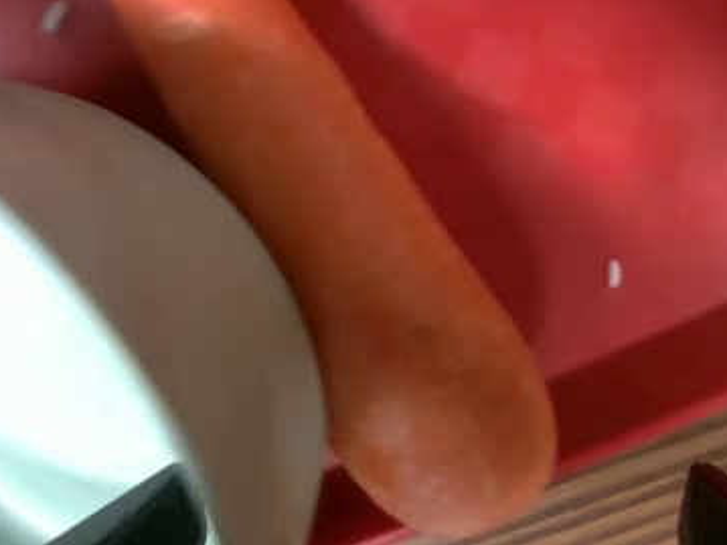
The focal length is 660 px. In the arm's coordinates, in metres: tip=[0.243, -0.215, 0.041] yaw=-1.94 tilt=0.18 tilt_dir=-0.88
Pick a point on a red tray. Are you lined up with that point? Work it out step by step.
Red tray: at (642, 63)
Spot straight below the gripper: (434, 440)
Error right in the picture ≈ 0.042 m
Error up in the picture ≈ 0.060 m
Picture right, in the arm's axes = (cos(yaw), sin(yaw)) = (cos(-1.94), sin(-1.94)) = (-0.361, -0.933)
Picture up, in the arm's axes = (-sin(yaw), cos(yaw)) = (0.933, -0.361)
Move = error right × picture right + error up × picture up = 0.042 × (-0.361, -0.933) + 0.060 × (0.933, -0.361) = (0.041, -0.061) m
New position = tip + move = (0.243, -0.215) + (0.041, -0.061) = (0.284, -0.276) m
Length of the move = √(0.041² + (-0.061)²) = 0.073 m
Lined up (within 0.02 m)? 0.073 ≥ 0.02, so no
